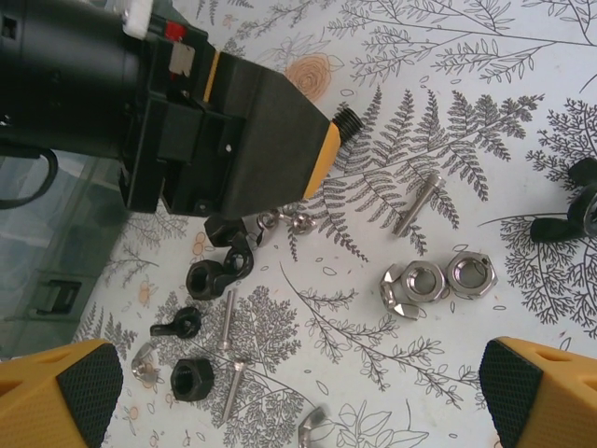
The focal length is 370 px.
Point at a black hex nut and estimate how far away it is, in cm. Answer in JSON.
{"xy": [191, 380], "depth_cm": 22.5}
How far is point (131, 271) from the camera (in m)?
0.290
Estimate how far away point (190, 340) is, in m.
0.240
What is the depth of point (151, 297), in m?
0.270
